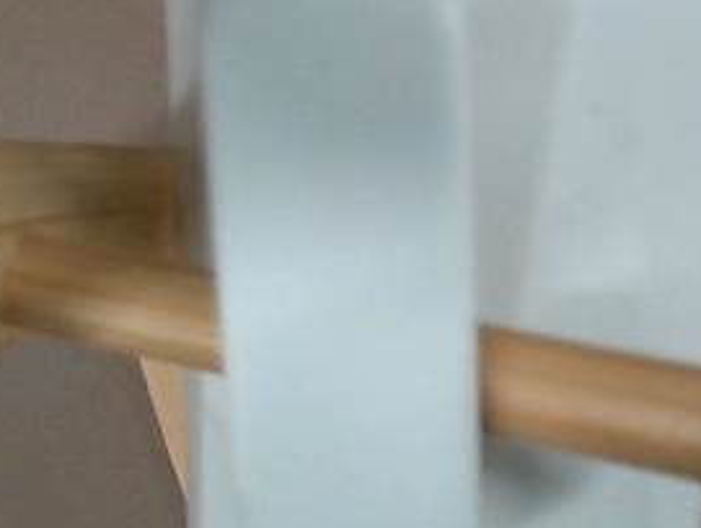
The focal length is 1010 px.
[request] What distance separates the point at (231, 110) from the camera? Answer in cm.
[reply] 8.0 centimeters
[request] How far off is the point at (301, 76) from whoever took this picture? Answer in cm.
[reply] 7.8 centimeters
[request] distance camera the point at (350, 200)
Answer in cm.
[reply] 8.0 centimeters
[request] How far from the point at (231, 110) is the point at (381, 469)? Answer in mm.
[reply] 33 millimeters
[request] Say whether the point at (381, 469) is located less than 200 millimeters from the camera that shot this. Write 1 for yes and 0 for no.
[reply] 1
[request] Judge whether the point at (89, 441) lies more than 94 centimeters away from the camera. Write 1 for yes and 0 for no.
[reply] 0
